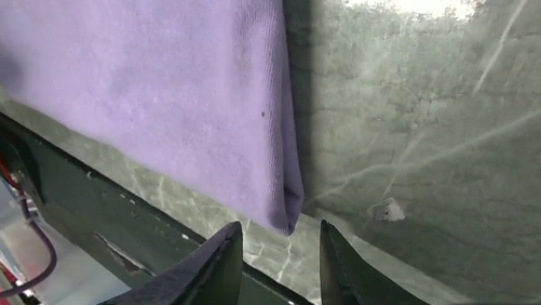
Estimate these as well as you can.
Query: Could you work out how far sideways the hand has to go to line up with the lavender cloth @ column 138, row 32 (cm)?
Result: 5.2 to the left
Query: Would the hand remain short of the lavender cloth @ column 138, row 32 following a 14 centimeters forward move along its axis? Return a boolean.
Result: False
